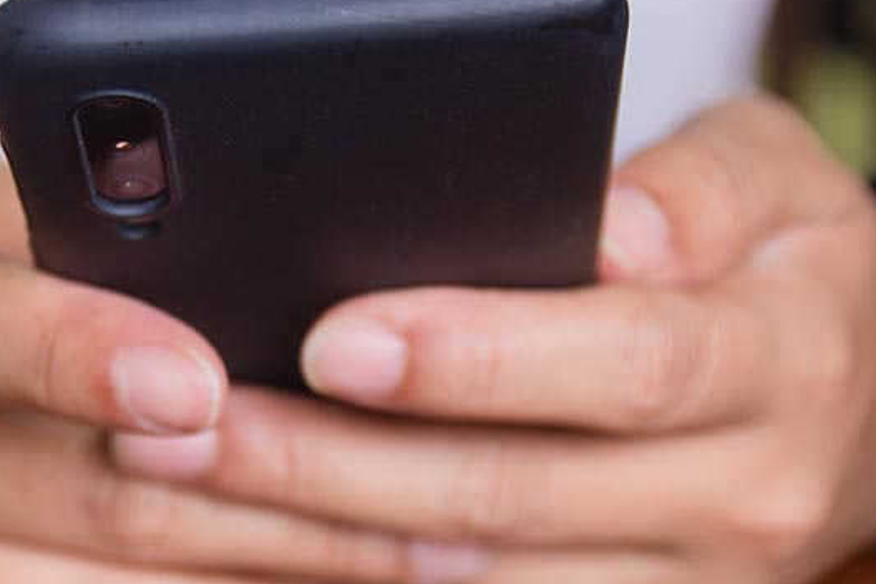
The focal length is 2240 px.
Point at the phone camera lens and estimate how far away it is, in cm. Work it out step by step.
Pixel: (123, 153)
Edges: (107, 95), (141, 211)
Size in the image = sqrt((141 - 107)^2 + (211 - 95)^2) = 121 px
Actual size: about 1.5 cm
Distance from the camera = focal length * actual size / size in the image = 2240 * 1.5 / 121 = 27.8 cm
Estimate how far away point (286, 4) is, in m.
0.258
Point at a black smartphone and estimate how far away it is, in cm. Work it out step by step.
Pixel: (311, 135)
Edges: (7, 155), (614, 110)
Size in the image = sqrt((614 - 7)^2 + (155 - 110)^2) = 609 px
Actual size: about 7.4 cm
Distance from the camera = focal length * actual size / size in the image = 2240 * 7.4 / 609 = 27.2 cm
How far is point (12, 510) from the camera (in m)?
0.320
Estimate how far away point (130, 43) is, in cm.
26.0
